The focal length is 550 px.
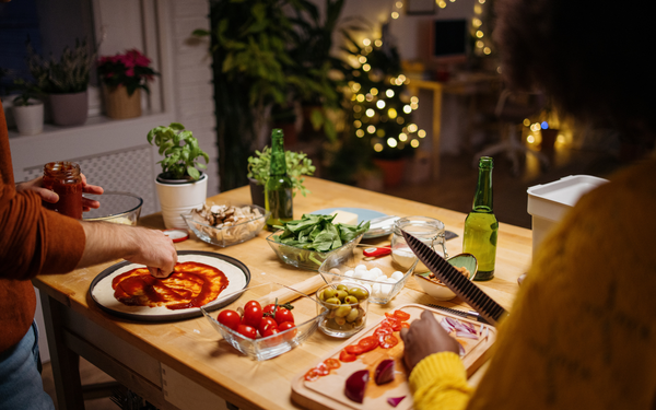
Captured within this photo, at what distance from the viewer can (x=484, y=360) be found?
1.08 metres

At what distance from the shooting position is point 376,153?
5.13 m

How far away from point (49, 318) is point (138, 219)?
42 centimetres

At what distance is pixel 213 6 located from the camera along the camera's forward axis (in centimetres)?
358

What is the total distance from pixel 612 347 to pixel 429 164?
4.99m

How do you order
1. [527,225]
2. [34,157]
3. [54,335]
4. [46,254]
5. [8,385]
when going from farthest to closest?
[527,225], [34,157], [54,335], [8,385], [46,254]

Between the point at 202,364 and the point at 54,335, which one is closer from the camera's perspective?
the point at 202,364

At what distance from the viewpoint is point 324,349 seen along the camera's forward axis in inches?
44.6

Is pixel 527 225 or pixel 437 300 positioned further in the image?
pixel 527 225

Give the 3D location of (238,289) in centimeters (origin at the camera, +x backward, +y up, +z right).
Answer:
(-136, -21, -22)

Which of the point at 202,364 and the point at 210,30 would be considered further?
the point at 210,30

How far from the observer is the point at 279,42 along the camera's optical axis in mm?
3682

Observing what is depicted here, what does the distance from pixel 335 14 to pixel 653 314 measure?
3.97 m

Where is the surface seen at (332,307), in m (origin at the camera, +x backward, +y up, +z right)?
(-1.15, -0.21, 0.01)

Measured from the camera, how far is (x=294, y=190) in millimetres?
2160

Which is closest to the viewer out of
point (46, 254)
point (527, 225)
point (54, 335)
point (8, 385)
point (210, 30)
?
point (46, 254)

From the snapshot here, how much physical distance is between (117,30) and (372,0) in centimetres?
308

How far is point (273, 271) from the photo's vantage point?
1497 millimetres

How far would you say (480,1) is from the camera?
21.0 feet

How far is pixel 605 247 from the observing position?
1.96 feet

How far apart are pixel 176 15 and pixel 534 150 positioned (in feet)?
14.5

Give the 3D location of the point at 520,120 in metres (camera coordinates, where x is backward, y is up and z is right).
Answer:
(-5.55, 0.85, 1.94)

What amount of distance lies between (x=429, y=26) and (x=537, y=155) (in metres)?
1.82
